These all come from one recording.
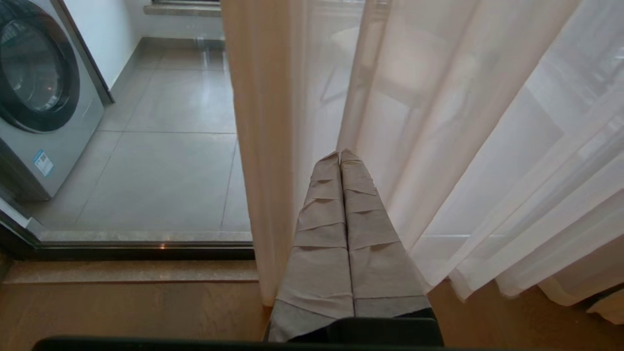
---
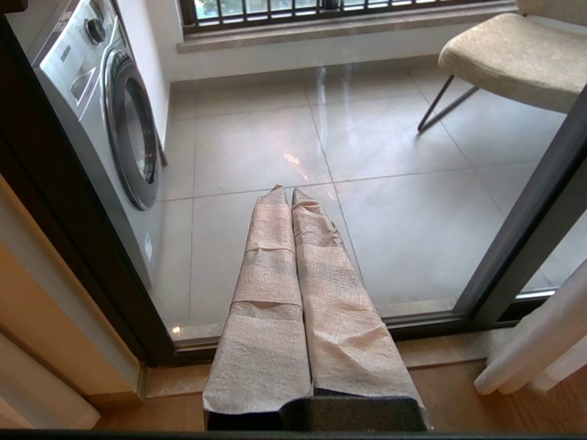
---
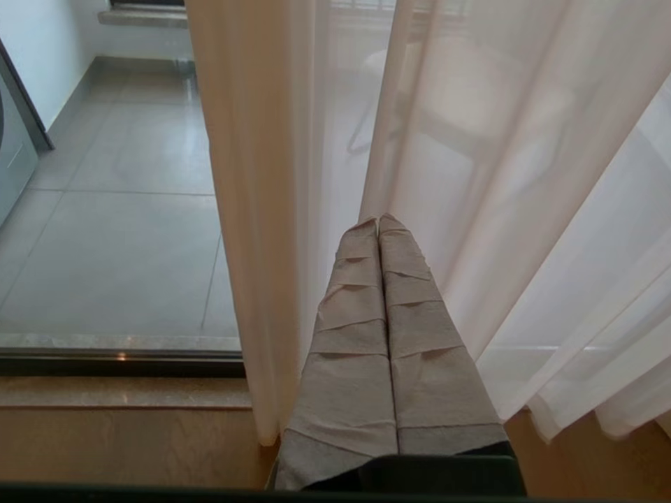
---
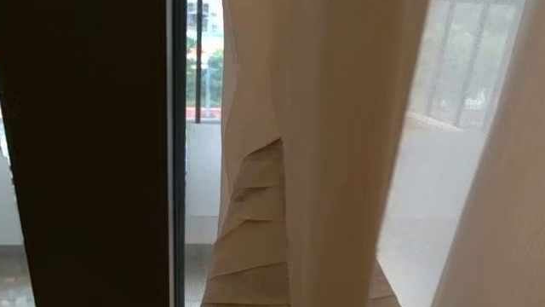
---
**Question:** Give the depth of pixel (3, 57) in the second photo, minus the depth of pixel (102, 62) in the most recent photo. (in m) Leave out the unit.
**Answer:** 0.14

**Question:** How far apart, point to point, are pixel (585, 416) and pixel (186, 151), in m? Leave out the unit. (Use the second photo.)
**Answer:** 1.63

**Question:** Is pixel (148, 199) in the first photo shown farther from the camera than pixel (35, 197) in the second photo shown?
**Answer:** Yes.

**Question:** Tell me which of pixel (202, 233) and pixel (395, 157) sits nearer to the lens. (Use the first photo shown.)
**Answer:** pixel (395, 157)

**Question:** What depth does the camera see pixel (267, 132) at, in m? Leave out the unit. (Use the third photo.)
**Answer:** 0.44

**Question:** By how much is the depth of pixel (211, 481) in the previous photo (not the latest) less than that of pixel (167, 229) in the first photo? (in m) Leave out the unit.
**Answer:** 0.23

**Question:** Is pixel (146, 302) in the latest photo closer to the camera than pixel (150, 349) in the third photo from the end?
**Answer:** Yes.

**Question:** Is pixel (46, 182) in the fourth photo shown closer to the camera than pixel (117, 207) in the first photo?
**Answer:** Yes.

